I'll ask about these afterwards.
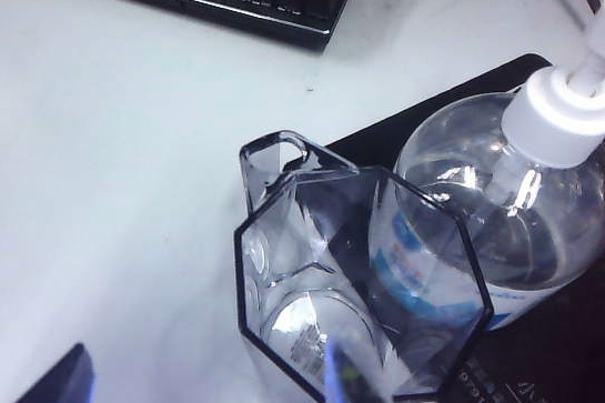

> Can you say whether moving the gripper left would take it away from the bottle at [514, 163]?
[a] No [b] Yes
b
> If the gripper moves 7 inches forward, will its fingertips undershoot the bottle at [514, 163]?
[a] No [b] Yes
a
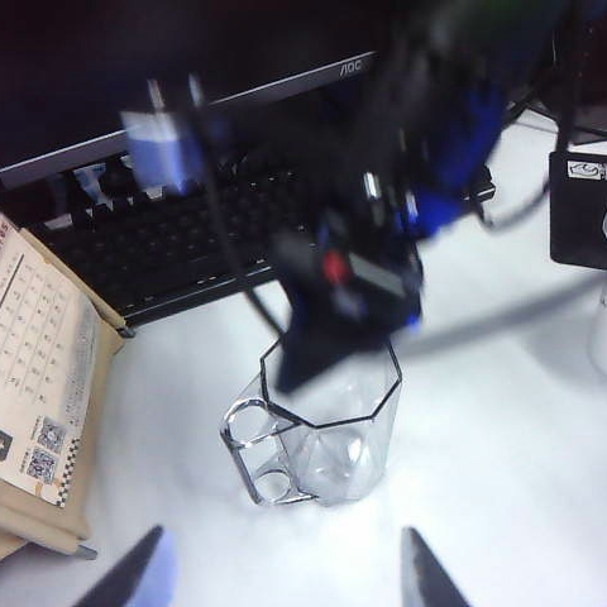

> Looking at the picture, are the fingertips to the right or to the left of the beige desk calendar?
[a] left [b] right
b
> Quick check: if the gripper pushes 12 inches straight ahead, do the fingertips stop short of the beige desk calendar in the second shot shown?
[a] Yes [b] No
b
